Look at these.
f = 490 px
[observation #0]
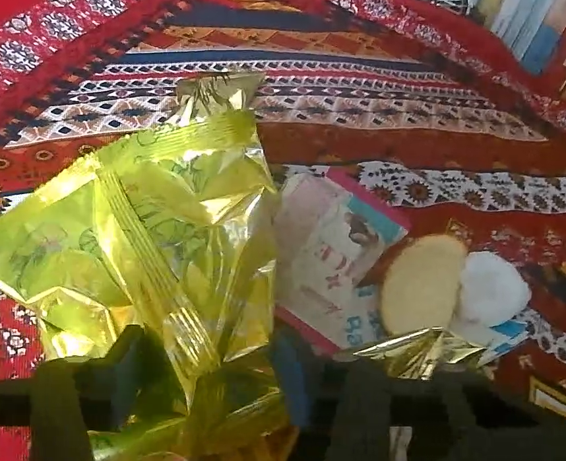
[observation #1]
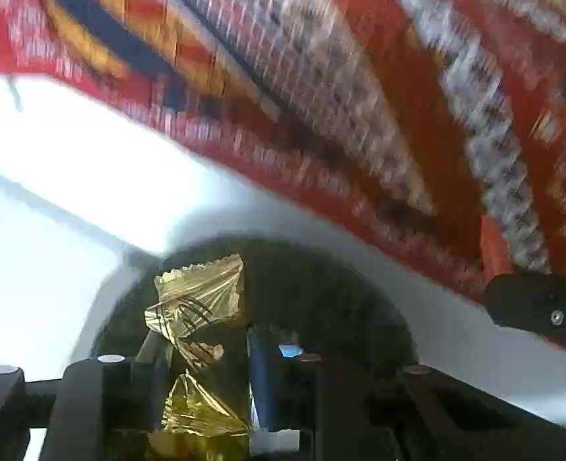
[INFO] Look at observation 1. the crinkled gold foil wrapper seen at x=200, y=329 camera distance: 14.6 cm
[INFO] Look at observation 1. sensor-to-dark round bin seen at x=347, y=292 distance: 49.3 cm
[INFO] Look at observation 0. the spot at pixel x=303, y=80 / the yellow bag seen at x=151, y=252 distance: 21.3 cm
